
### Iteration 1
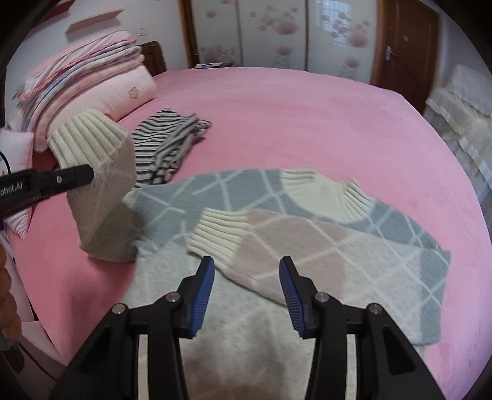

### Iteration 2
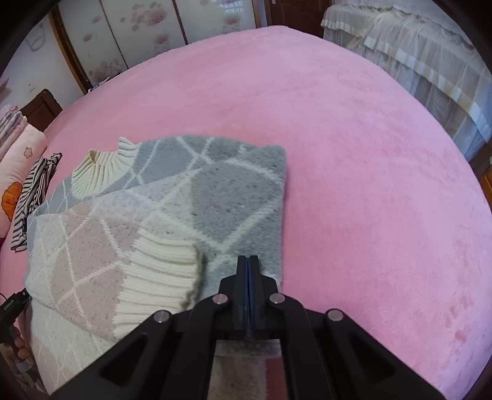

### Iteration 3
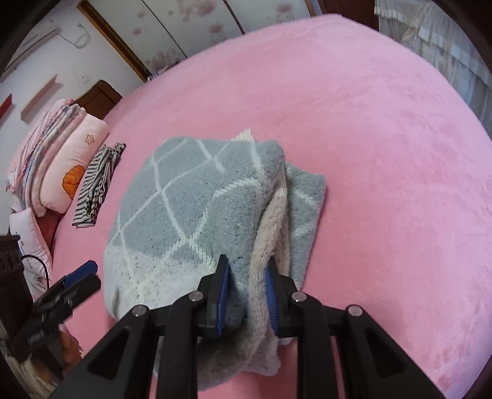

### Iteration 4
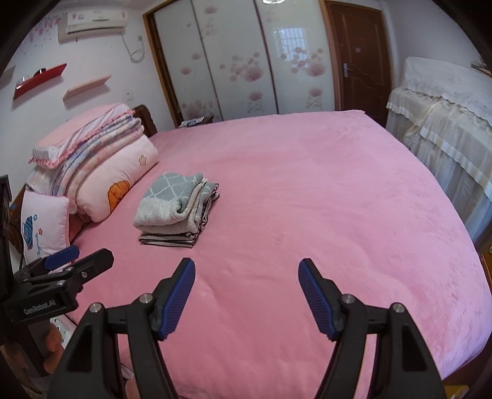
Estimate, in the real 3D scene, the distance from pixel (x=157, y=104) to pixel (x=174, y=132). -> Around 79.5 cm, point to point.
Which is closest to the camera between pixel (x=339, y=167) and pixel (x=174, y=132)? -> Pixel (x=339, y=167) is nearer the lens.
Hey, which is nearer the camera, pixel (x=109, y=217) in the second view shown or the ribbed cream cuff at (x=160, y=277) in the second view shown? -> The ribbed cream cuff at (x=160, y=277) in the second view shown is nearer.
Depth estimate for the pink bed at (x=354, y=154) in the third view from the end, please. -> I'd estimate 16.2 cm.
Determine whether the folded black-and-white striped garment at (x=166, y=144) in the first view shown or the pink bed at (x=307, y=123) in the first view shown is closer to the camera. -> Looks like the folded black-and-white striped garment.
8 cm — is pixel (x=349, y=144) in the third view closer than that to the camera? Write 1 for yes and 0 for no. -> 0
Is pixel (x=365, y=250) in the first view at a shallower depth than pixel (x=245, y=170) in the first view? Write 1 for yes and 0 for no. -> 1
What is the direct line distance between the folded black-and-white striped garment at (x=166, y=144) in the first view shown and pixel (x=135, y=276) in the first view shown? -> I'd say 26.9 cm.
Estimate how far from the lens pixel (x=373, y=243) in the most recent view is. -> Depth: 39.1 cm.
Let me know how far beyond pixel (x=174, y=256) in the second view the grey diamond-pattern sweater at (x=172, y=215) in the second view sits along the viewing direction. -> 2.2 cm farther.
